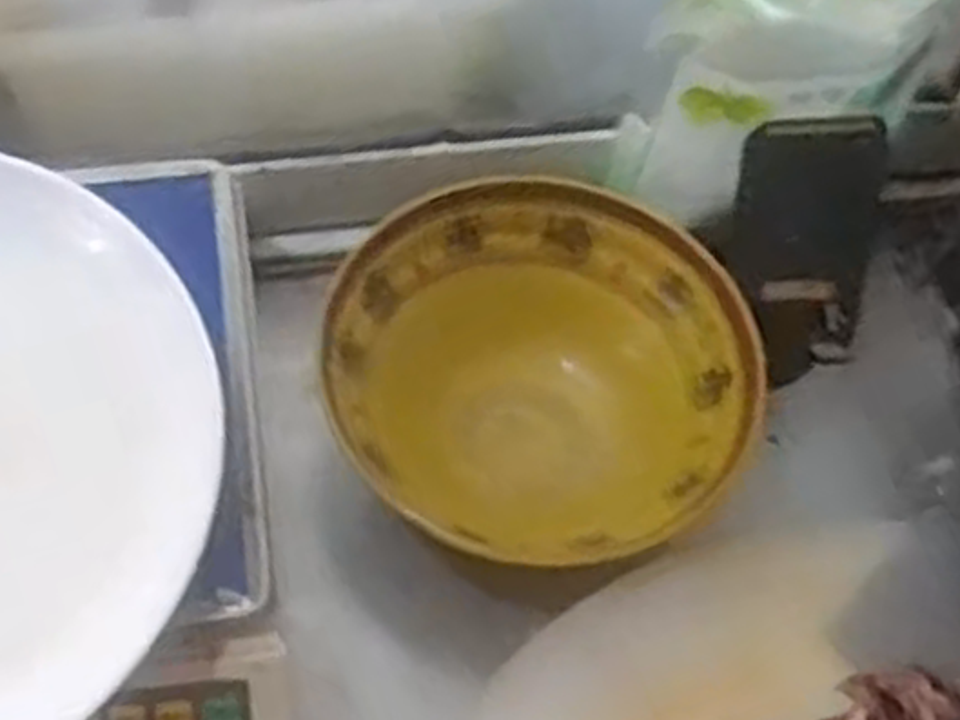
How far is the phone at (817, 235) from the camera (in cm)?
61.1
